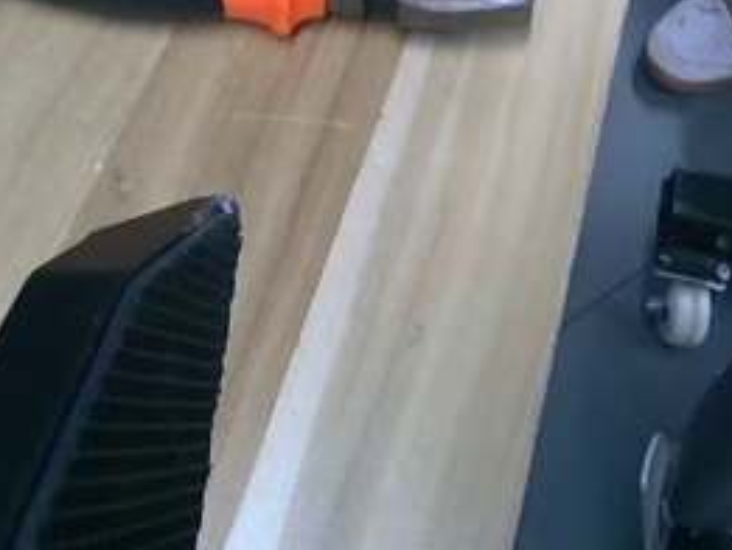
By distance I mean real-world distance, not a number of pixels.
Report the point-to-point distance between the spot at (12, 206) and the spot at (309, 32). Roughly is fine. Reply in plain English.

My estimate is 83 millimetres.

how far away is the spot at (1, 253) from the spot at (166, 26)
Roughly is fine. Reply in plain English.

It's about 71 millimetres.

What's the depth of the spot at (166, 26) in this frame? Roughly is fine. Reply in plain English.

279 millimetres or so.

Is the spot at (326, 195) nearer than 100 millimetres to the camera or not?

no

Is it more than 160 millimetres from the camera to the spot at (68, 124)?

yes

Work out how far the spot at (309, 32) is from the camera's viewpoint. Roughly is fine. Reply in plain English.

Close to 280 millimetres.

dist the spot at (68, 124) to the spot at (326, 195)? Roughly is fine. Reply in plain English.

approx 63 millimetres

